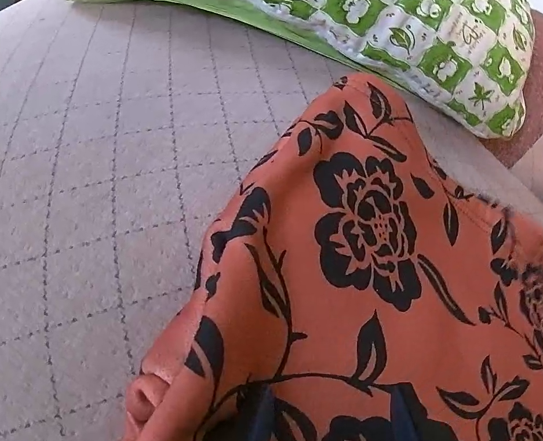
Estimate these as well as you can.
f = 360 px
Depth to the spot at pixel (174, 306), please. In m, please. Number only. 0.131
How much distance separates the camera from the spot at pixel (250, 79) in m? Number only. 0.252
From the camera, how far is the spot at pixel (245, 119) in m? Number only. 0.219
